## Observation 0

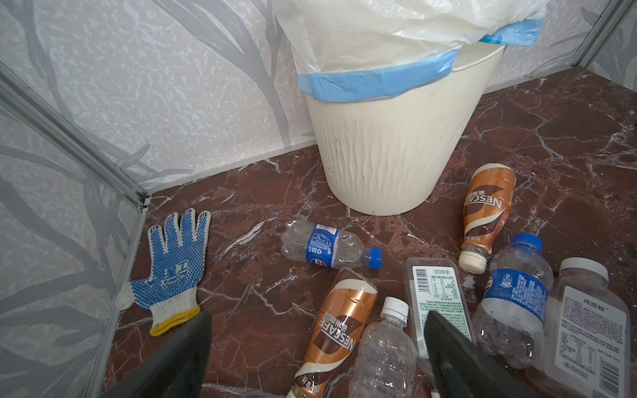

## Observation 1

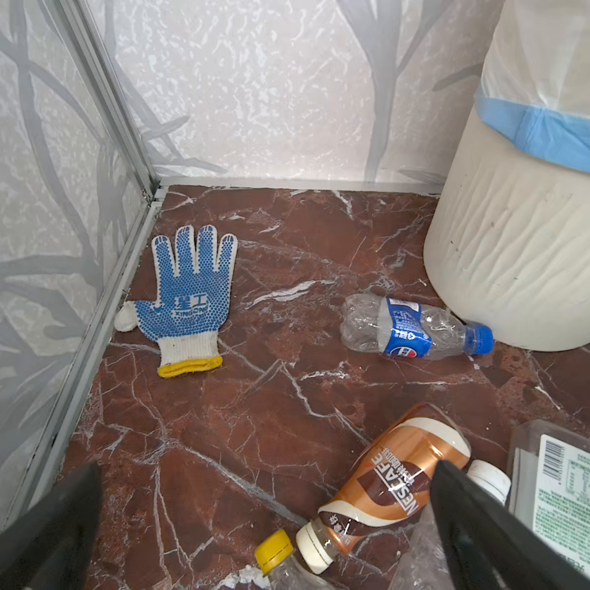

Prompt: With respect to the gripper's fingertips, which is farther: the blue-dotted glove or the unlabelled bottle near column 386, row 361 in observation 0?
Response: blue-dotted glove

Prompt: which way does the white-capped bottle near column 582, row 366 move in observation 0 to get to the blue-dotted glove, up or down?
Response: up

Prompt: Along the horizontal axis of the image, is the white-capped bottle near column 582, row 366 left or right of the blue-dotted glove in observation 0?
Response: right

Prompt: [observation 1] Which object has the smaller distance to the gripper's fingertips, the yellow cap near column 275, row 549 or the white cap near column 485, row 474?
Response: yellow cap

